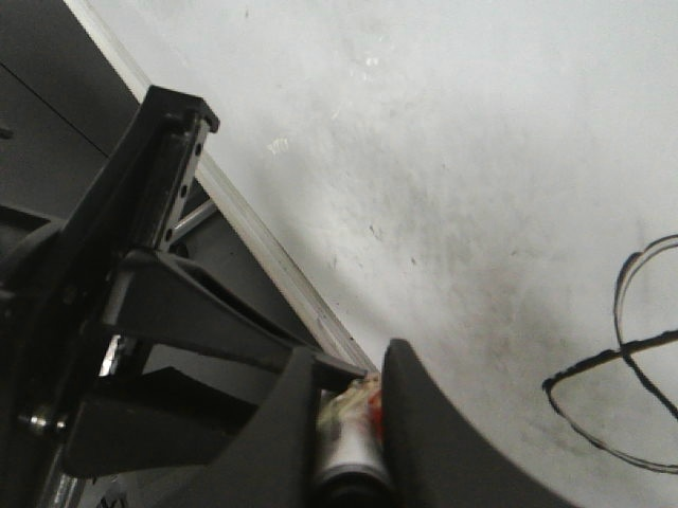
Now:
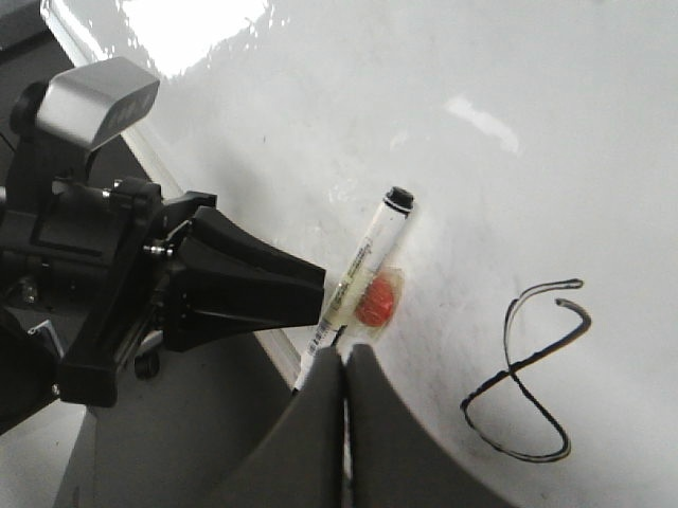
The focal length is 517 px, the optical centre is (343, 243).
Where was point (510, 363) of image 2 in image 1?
[622, 341]
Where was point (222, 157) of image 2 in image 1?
[199, 42]
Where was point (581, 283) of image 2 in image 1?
out of view
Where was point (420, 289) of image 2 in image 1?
[480, 228]
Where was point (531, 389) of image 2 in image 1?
[654, 379]
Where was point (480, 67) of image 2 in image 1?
out of view
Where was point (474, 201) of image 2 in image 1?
[571, 99]
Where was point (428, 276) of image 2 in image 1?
[493, 212]
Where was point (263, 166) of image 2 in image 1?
[251, 54]
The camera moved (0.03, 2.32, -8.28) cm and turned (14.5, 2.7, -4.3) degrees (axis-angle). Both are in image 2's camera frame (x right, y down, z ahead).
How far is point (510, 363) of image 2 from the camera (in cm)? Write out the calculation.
Same point in image 1: (622, 341)
Lens distortion: small
Without the rotation = (622, 341) rotated by (-14.5, -2.7, 4.3) degrees = (601, 504)
Parallax in y = 504 - 363 = 141 px
Pixels from centre = 504 - 243 = 261 px
Depth = (focal length · move down - pixels from centre · move ahead) / parallax = (517 · 2.32 - 261 · (-8.28)) / 141 = (1199.44 - (-2161.08)) / 141 = 3360.52 / 141 = 23.8 cm
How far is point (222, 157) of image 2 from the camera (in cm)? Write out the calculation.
Same point in image 1: (199, 42)
Lens distortion: small
Without the rotation = (199, 42) rotated by (-14.5, -2.7, 4.3) degrees = (193, 170)
Parallax in x = 193 - 222 = -29 px
Pixels from centre = 193 - 343 = -150 px
Depth = (focal length · move right - pixels from centre · move ahead) / parallax = (517 · 0.03 - (-150) · (-8.28)) / (-29) = (15.51 - 1242) / (-29) = -1226.49 / (-29) = 42.3 cm
